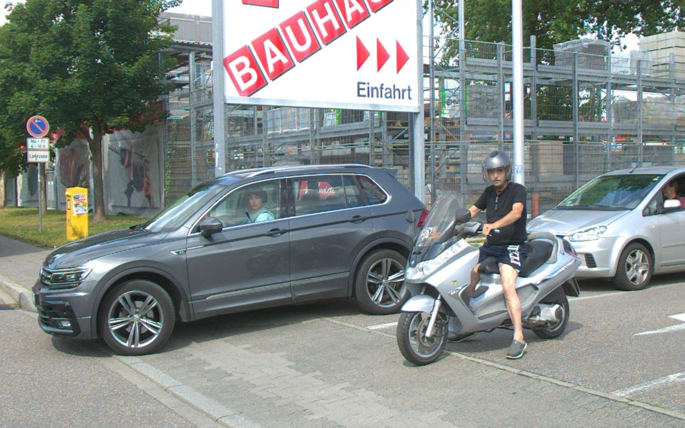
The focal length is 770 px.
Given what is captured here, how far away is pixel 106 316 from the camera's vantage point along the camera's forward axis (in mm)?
7472

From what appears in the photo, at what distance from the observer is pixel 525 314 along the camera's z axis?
21.8 ft

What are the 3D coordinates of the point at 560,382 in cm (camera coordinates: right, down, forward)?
(159, 117, 563)

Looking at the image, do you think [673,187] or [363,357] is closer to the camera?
[363,357]

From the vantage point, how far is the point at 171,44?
25145mm

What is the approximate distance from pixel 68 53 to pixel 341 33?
1403cm

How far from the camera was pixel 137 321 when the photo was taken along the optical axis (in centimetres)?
749

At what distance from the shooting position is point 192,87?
26.4 meters

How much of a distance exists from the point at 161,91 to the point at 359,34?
562 inches

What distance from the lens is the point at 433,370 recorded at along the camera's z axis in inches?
240

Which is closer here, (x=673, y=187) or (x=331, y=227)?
(x=331, y=227)

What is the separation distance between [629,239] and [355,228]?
402 cm

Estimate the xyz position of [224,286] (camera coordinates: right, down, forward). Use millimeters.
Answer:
(-1181, 689, 7760)

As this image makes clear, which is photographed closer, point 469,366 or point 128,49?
point 469,366

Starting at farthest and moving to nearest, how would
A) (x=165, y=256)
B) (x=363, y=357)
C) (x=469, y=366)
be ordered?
(x=165, y=256), (x=363, y=357), (x=469, y=366)

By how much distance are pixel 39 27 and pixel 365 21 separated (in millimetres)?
15416

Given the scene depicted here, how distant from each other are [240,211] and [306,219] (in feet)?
4.65

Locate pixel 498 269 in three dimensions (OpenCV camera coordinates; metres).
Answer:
(1.35, 0.46, 6.66)

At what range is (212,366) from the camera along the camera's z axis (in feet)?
22.4

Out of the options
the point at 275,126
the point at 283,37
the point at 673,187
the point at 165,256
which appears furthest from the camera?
the point at 275,126

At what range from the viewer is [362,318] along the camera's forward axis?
8.10 meters

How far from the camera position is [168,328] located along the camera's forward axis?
7418 mm

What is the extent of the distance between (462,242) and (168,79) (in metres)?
24.8
